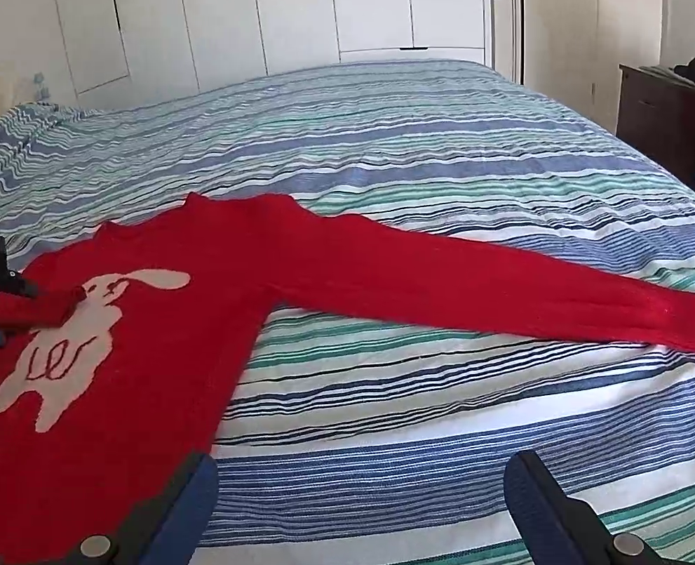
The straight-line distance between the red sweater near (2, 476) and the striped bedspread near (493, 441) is 12 in.
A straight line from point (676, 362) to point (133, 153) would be 41 in long.
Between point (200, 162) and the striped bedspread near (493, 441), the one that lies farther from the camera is point (200, 162).
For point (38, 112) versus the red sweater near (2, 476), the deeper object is point (38, 112).
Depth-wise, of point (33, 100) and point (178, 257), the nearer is point (178, 257).
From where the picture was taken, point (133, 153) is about 35 in away.
